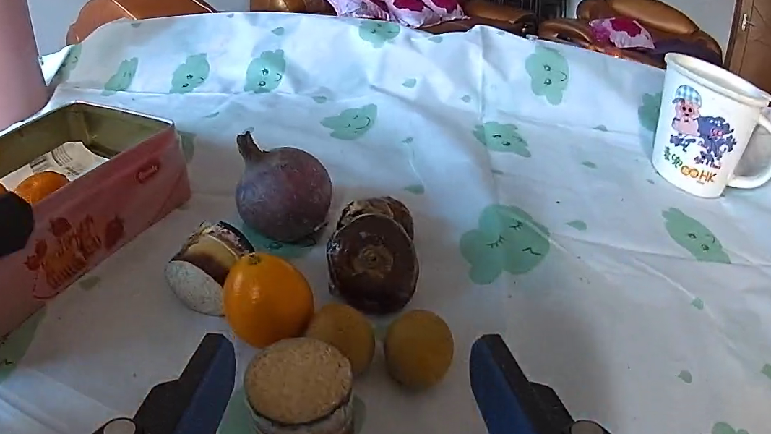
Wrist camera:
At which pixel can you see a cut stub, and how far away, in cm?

[300, 401], 12.2 cm

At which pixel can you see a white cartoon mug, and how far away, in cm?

[710, 126], 24.4 cm

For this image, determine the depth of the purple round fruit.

Somewhere near 20.4 cm.

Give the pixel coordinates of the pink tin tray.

[107, 206]

